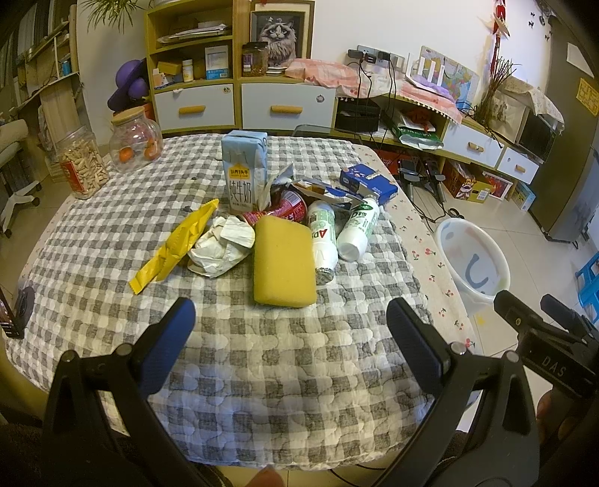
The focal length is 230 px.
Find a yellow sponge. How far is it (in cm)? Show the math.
Pixel: (283, 261)
Opposite edges: (285, 219), (285, 306)
Apparent size = 306 - 219 = 87 px
True size ~ 8.6 cm
Depth = focal length * true size / apparent size = 230 * 8.6 / 87 = 22.7 cm
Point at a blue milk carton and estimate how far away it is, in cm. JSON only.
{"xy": [244, 149], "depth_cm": 25.0}
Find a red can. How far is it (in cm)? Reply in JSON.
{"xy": [292, 206], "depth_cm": 27.6}
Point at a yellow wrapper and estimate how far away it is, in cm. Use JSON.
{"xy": [179, 242], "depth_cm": 21.8}
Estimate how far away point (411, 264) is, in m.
0.288
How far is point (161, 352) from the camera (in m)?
0.070
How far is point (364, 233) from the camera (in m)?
0.267
